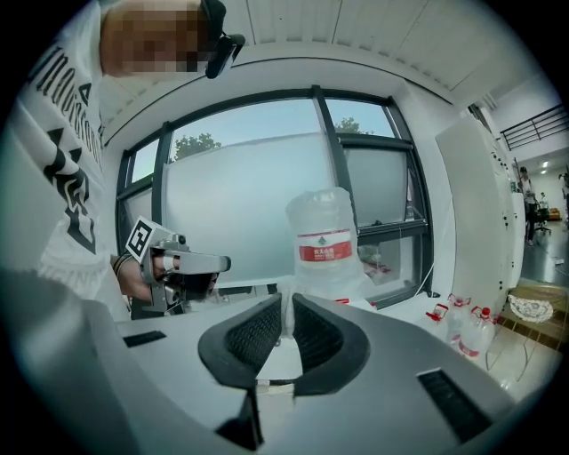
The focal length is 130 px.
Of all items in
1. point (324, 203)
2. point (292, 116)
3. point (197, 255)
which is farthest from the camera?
point (292, 116)

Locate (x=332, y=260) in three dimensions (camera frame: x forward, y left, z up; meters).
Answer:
(0.441, -0.161, -0.113)

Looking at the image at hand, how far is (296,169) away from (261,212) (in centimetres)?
46.0

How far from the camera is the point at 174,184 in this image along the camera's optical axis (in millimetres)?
1092

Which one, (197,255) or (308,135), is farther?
(308,135)

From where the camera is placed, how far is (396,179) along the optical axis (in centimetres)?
107.4

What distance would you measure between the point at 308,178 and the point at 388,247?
42.49 inches

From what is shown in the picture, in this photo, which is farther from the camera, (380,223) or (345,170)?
(380,223)

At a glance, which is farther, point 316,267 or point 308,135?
point 308,135

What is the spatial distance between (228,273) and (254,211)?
22.78 inches

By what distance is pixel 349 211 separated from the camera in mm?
470

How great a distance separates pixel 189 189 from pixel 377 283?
2101mm

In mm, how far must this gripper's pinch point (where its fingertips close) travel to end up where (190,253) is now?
169

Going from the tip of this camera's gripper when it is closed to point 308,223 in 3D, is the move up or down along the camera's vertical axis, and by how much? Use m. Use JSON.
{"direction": "up", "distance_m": 0.069}

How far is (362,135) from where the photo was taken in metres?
0.956

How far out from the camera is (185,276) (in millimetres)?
207

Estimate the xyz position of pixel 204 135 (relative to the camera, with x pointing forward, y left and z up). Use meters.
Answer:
(1.104, 0.856, 0.966)

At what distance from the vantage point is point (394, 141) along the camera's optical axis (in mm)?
946

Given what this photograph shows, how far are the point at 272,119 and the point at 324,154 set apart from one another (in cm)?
61.9

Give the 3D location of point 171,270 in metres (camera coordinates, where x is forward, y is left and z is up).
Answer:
(0.176, 0.190, -0.070)

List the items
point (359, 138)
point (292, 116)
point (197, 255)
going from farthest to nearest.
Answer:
point (292, 116), point (359, 138), point (197, 255)

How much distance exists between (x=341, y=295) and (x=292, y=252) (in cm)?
63.0

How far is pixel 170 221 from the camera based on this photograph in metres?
1.092

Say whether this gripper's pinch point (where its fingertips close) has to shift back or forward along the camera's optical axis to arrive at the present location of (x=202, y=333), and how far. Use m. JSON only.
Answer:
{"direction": "back", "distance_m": 0.063}

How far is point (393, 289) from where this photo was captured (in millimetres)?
1131

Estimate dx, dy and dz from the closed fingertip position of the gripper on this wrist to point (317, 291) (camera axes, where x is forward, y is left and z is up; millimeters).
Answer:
(370, -127, -191)

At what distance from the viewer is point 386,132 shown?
3.638 ft
